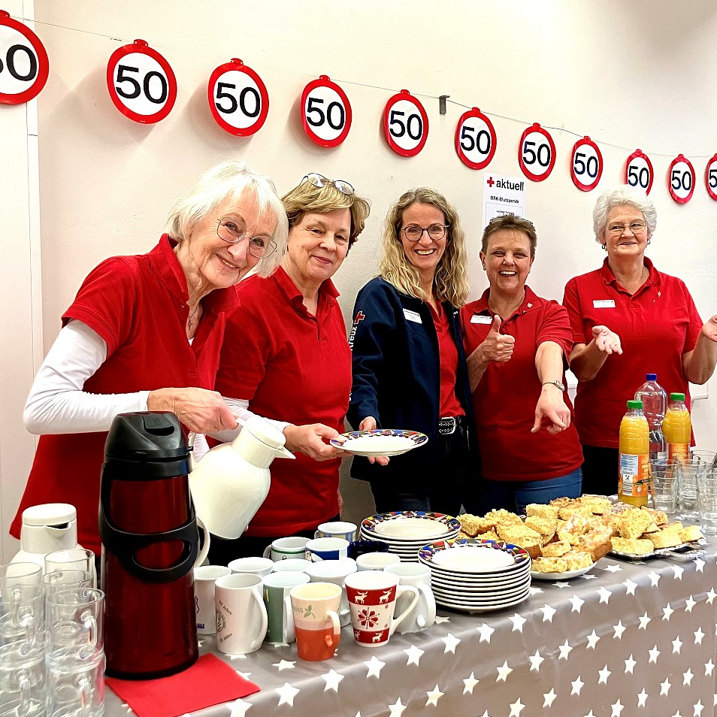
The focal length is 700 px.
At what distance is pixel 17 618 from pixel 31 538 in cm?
18

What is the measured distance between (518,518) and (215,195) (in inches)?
39.9

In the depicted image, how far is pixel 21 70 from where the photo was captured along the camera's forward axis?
1.86 metres

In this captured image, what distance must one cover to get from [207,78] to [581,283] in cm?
167

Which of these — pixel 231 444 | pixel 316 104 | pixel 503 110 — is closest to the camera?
pixel 231 444

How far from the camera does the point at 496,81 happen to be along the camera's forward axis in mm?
3113

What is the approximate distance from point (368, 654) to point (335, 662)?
0.06 metres

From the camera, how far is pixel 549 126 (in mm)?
3324

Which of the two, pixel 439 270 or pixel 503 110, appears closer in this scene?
pixel 439 270

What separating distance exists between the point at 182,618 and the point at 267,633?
0.54 ft

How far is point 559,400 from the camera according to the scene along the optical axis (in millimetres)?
2165

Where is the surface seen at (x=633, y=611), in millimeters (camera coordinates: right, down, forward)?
(566, 521, 1434)

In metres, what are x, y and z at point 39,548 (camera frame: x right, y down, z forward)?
(-0.50, 0.30, 1.09)

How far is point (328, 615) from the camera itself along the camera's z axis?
3.54 ft

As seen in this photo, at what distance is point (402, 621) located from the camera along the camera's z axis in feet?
3.85

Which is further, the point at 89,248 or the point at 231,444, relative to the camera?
the point at 89,248

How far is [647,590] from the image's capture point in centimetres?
146

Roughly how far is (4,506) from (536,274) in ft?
8.09

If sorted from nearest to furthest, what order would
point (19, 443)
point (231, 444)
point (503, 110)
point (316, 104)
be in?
1. point (231, 444)
2. point (19, 443)
3. point (316, 104)
4. point (503, 110)

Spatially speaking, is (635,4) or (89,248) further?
(635,4)

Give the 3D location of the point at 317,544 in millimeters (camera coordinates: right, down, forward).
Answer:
(-78, 356, 1332)

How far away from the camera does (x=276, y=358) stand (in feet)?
6.40

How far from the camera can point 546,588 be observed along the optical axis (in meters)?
1.40
